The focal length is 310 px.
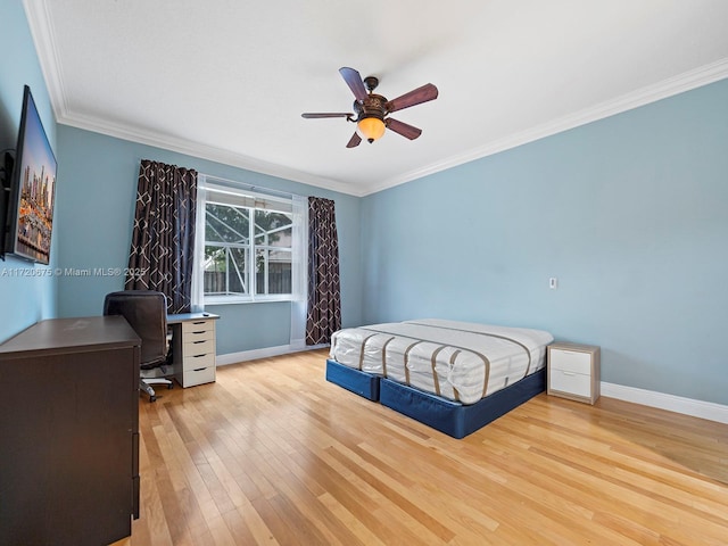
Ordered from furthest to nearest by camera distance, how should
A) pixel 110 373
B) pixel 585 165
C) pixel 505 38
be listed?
pixel 585 165
pixel 505 38
pixel 110 373

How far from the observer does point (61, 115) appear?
9.61ft

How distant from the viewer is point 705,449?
6.47 ft

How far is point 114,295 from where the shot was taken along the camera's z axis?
2.56 m

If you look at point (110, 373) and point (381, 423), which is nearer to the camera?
point (110, 373)

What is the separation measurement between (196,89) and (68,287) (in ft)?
7.40

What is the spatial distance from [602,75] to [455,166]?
1.81m

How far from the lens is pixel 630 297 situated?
9.06 feet

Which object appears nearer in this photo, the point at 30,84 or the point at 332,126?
the point at 30,84

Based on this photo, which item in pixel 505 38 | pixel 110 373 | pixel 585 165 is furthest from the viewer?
pixel 585 165

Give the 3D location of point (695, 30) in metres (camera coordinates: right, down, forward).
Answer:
(2.14, -1.56, 1.99)

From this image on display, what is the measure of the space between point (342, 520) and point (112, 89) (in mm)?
3559

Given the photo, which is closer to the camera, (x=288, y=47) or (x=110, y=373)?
(x=110, y=373)

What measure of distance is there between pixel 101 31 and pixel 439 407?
3.41 m

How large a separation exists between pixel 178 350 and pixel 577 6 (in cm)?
421

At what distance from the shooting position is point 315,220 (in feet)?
15.7

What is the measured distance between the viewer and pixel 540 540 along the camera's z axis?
1.29 metres

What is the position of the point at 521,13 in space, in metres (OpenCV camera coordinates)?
(0.94, -1.55, 1.85)

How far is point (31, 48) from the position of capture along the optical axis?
1888mm

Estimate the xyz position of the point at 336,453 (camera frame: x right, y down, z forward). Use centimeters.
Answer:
(-18, 114, 196)

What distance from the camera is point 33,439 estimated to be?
1.13 metres

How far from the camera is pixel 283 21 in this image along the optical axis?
1.91 meters

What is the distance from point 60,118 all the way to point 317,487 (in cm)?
395
